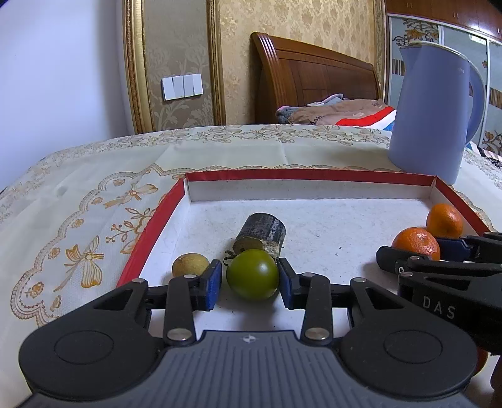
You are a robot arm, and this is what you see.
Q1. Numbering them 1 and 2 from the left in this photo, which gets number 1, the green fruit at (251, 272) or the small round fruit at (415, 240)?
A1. the green fruit

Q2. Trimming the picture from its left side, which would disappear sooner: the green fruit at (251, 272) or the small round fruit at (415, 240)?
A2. the green fruit

